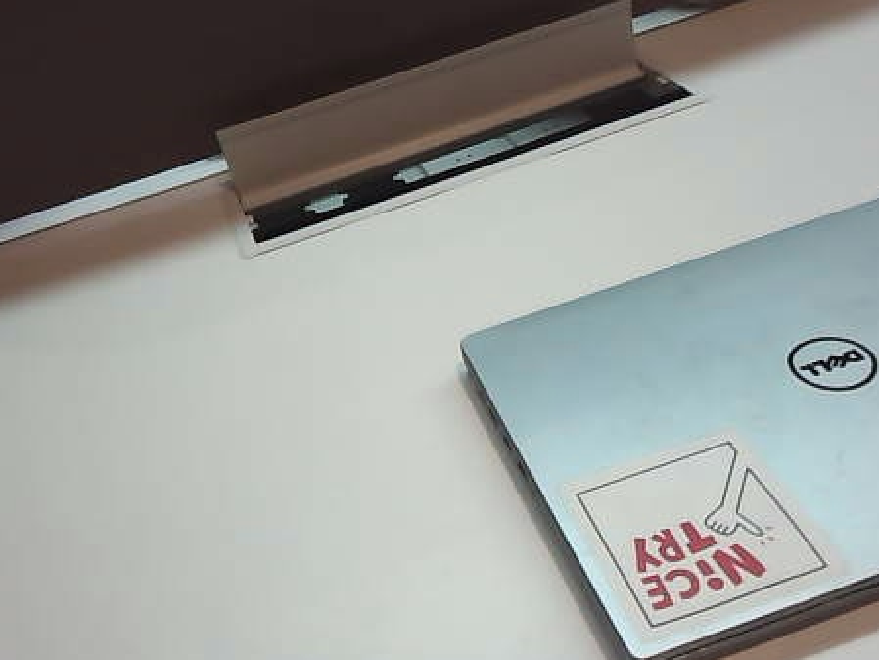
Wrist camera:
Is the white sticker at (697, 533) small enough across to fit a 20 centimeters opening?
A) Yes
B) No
A) Yes

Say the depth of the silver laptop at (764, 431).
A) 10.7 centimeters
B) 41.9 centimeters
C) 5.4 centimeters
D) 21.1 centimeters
B) 41.9 centimeters

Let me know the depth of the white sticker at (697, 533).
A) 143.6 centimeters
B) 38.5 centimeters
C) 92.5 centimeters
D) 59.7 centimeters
B) 38.5 centimeters

